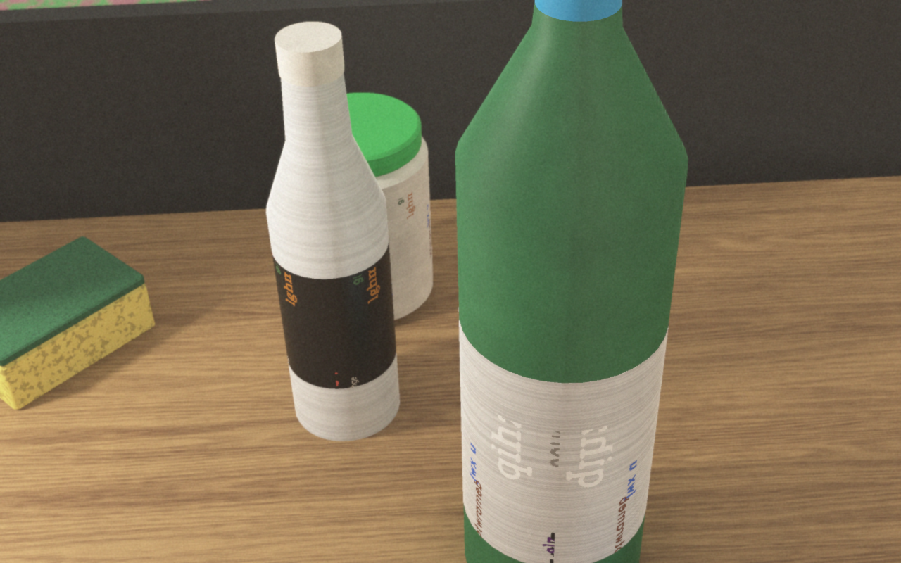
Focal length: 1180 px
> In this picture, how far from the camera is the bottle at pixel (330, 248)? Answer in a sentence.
From the lens, the bottle at pixel (330, 248) is about 0.57 m away.
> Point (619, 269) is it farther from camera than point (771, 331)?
No
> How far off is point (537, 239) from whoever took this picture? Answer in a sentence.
The distance between the lens and point (537, 239) is 0.42 m.
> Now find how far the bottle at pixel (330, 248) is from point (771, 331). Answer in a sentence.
The segment joining point (771, 331) and the bottle at pixel (330, 248) has a length of 0.30 m.
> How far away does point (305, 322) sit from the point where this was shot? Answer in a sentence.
Looking through the camera, point (305, 322) is about 0.60 m away.
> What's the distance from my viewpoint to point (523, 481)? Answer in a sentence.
In camera coordinates, point (523, 481) has a depth of 0.50 m.
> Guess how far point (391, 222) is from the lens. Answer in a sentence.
The camera sees point (391, 222) at a depth of 0.68 m.
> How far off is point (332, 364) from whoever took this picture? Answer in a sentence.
The camera's distance to point (332, 364) comes out to 0.62 m.
